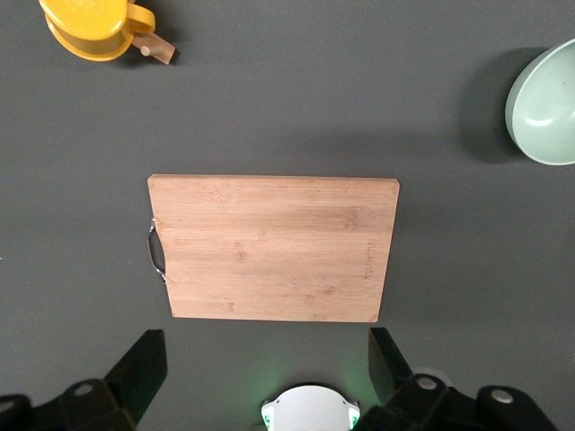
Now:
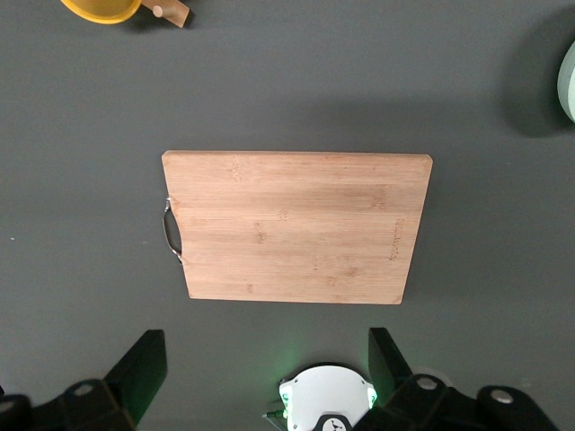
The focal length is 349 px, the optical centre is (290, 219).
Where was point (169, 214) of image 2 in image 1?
[153, 234]
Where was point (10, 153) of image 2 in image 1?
[3, 176]
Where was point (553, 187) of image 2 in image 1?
[512, 209]
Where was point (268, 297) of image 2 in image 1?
[248, 316]
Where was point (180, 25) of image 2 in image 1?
[166, 62]
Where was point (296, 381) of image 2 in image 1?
[277, 401]
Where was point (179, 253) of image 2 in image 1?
[162, 272]
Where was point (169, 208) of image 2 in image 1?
[154, 229]
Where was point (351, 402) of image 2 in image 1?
[333, 423]
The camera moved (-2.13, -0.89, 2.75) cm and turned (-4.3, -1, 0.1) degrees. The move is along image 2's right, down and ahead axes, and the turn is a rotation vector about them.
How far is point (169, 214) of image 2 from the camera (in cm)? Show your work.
Same point in image 1: (153, 234)
Lens distortion: small
With the camera's turn undone = (153, 234) rotated by (4.3, 1, -0.1) degrees = (160, 208)
Parallax in x = 160 - 169 = -9 px, too small to triangulate
Depth ≈ 48.1 cm
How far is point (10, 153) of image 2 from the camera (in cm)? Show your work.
Same point in image 1: (3, 176)
Lens distortion: small
With the camera's turn undone = (3, 176) rotated by (4.3, 1, -0.1) degrees = (10, 150)
Parallax in y = 150 - 153 = -3 px, too small to triangulate
Depth ≈ 44.6 cm
